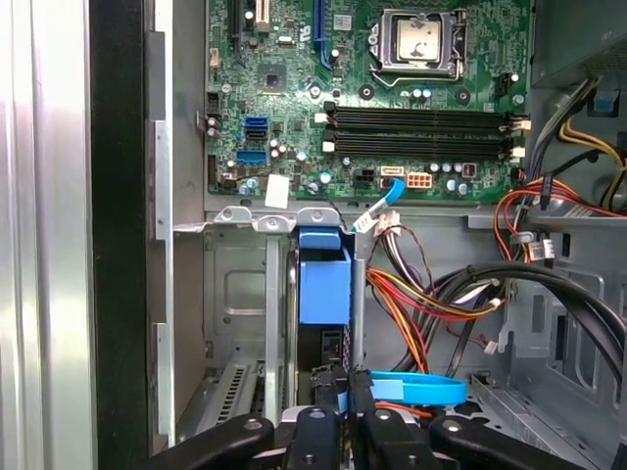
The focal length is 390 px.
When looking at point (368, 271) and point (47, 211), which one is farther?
point (368, 271)

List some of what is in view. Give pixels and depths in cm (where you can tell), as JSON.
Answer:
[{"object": "flat blue cable", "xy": [415, 387]}, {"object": "disk", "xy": [323, 284], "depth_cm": 16.2}]

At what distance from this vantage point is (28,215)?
13.8cm

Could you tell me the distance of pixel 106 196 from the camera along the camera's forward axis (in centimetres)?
14.0

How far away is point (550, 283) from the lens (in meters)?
0.232

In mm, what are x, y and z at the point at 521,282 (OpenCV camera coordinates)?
(146, 30, 270)

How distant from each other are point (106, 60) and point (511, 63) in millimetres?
293

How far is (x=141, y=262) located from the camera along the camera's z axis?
0.466ft

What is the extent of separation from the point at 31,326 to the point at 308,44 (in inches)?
10.14

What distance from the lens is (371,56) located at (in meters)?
0.297

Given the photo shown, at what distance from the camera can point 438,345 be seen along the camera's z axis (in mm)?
328

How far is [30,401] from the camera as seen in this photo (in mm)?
140

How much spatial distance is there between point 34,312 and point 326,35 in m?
0.264

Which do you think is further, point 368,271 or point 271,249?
point 368,271

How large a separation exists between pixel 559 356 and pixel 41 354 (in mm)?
303

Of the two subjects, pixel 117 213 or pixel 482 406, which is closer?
pixel 117 213

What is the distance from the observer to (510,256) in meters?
0.296

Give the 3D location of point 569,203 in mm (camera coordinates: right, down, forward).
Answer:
(180, -26, 270)
